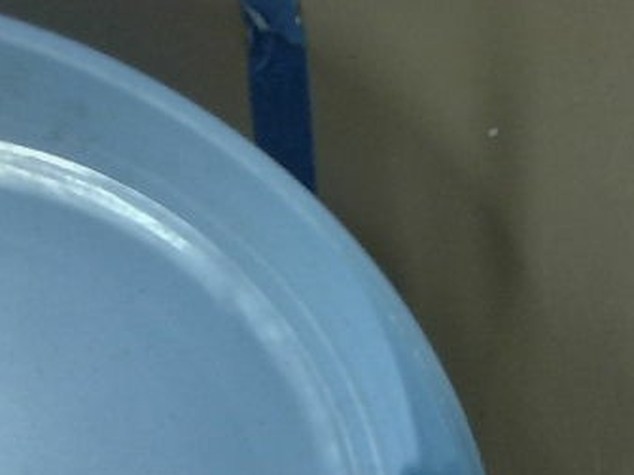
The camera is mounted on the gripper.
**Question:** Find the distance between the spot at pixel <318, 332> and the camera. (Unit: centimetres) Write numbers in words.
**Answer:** Fifteen centimetres

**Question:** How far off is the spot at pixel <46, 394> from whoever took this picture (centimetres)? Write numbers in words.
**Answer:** Sixteen centimetres

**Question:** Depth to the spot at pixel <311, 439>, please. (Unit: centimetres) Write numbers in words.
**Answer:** Sixteen centimetres

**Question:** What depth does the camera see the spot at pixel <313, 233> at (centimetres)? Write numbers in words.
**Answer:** Fourteen centimetres

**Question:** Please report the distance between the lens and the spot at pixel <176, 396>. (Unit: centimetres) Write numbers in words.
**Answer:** Sixteen centimetres

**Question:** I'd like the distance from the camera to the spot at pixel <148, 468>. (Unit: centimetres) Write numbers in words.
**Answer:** Sixteen centimetres

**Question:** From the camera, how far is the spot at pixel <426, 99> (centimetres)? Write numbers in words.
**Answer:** Fourteen centimetres

